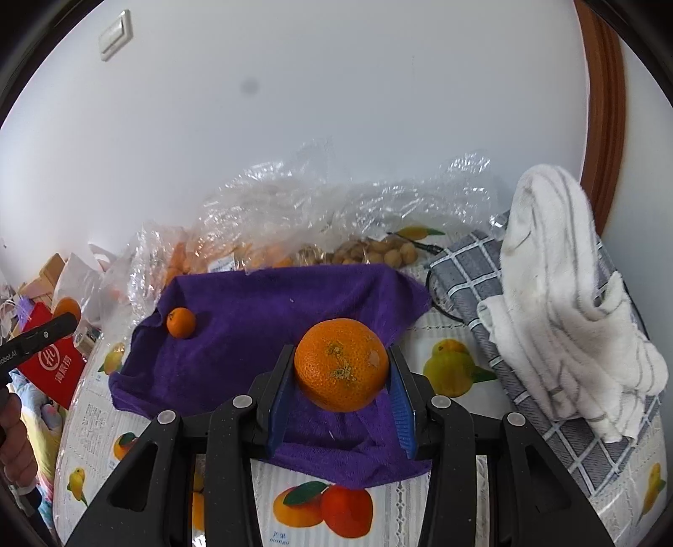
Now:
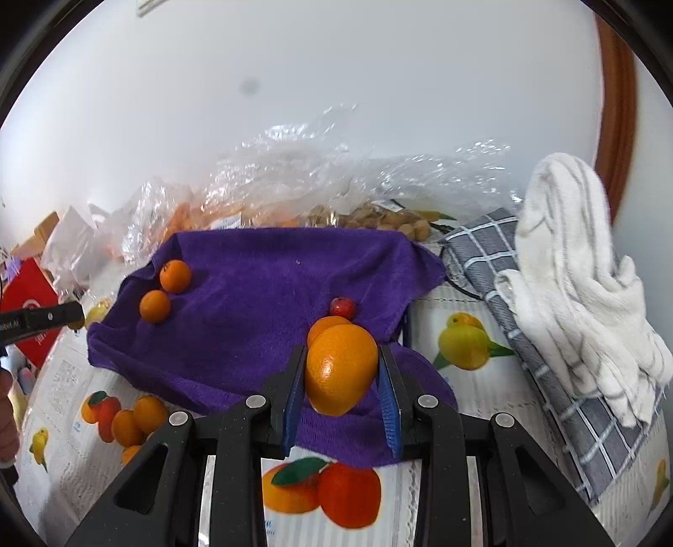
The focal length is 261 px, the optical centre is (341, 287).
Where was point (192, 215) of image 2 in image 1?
[188, 257]
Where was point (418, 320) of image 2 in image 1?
[405, 351]
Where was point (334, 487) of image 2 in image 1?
[334, 505]
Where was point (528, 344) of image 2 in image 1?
[508, 372]
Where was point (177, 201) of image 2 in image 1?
[172, 244]
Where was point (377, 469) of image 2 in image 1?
[368, 490]
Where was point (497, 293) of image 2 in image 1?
[480, 321]
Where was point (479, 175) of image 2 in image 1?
[457, 203]
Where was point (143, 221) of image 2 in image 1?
[144, 267]
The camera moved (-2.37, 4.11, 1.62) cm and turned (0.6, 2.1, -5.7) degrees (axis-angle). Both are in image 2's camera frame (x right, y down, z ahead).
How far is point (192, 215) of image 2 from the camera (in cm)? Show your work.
Match in image 1: (188, 257)
Lens distortion: too large to triangulate
Estimated depth ≈ 33.6 cm
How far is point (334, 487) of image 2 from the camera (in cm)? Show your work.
Match in image 1: (334, 505)
Lens distortion: too large to triangulate
Estimated depth ≈ 13.4 cm
